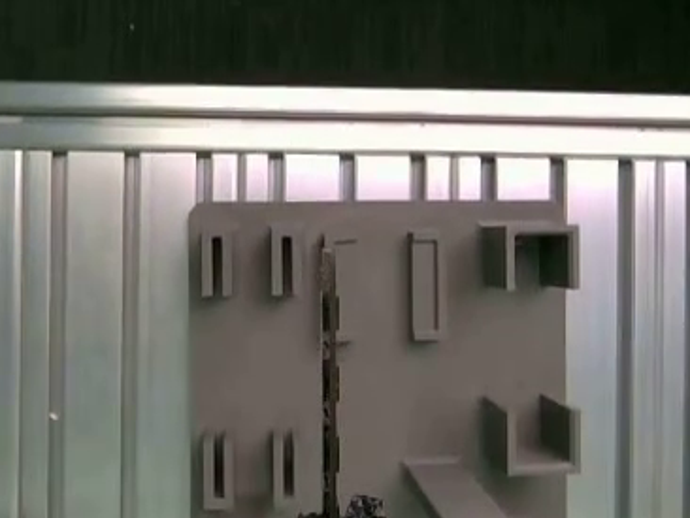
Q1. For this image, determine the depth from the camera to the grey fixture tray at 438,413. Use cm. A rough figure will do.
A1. It's 42 cm away.

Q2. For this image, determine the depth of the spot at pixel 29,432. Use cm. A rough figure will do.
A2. It's 40 cm away.

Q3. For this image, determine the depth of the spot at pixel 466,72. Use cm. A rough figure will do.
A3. It's 126 cm away.

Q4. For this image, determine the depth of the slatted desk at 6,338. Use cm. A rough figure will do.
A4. It's 39 cm away.

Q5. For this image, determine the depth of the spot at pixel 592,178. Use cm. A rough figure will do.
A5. It's 43 cm away.

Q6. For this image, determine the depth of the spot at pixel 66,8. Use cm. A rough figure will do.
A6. It's 118 cm away.

